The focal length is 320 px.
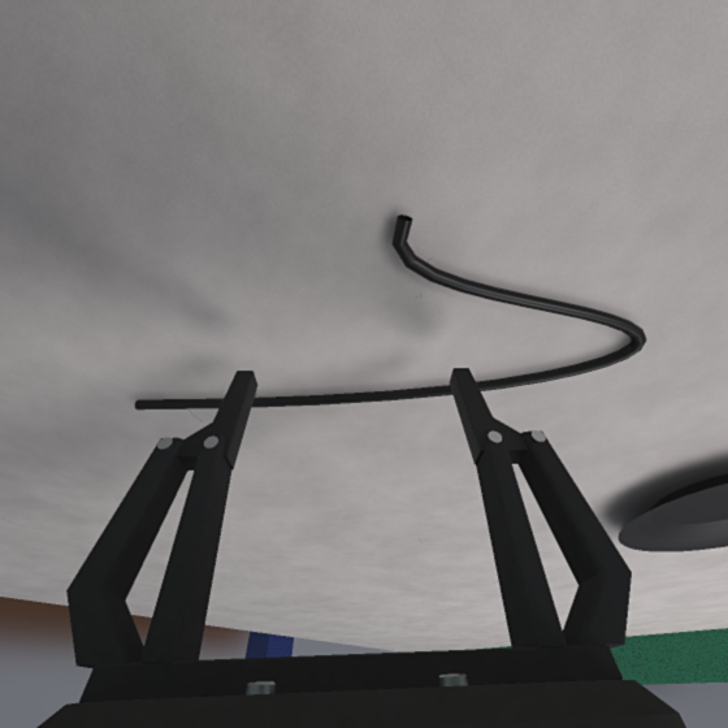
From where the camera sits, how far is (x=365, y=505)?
0.947ft

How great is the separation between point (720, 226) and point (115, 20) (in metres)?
0.203

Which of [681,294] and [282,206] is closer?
[282,206]

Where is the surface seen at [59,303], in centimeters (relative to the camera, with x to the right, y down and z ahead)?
(-13.1, -2.6, 13.9)

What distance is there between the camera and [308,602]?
0.572m

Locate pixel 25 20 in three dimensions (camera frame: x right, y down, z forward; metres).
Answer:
(-0.085, -0.087, 0.082)

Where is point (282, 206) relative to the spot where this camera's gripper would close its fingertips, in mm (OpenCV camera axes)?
(-24, -61, -28)

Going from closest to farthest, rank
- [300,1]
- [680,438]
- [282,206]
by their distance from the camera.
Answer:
1. [300,1]
2. [282,206]
3. [680,438]

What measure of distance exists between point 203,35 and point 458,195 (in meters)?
0.084

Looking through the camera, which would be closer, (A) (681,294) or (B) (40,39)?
(B) (40,39)

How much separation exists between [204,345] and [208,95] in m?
0.099

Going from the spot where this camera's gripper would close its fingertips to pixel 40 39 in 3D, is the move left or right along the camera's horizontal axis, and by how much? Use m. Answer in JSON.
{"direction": "left", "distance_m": 0.080}

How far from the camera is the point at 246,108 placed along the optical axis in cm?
9.5

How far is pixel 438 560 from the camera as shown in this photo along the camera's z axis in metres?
0.410

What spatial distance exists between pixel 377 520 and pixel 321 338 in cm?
23.1

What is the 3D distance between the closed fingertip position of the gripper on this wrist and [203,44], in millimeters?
112

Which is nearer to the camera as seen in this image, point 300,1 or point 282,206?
point 300,1

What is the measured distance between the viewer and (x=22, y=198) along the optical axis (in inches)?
4.34

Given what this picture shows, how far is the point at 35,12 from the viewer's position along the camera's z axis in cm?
8.1

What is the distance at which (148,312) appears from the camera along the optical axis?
0.143m

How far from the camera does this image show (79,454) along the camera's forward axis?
0.223 m

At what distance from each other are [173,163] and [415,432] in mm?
179

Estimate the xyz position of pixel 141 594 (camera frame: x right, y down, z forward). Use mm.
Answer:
(-352, 365, 512)

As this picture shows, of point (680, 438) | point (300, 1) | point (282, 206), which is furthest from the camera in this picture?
point (680, 438)

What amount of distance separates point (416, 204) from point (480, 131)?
2.7cm

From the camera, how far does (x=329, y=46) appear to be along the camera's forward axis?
86 millimetres

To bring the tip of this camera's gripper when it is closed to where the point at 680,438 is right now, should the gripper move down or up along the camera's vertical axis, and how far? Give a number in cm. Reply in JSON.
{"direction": "down", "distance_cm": 4.5}
